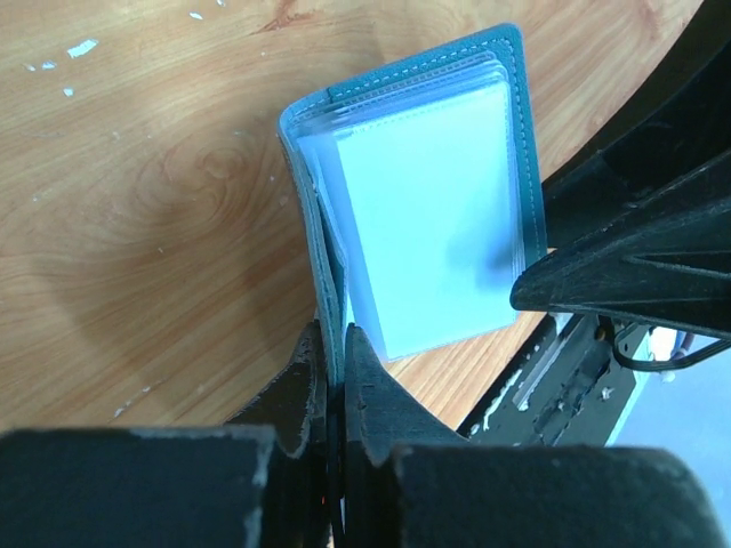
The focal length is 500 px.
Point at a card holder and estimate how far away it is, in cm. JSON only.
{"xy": [409, 142], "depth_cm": 14.0}
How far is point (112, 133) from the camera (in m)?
0.142
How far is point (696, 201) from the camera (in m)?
0.134
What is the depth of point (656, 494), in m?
0.032
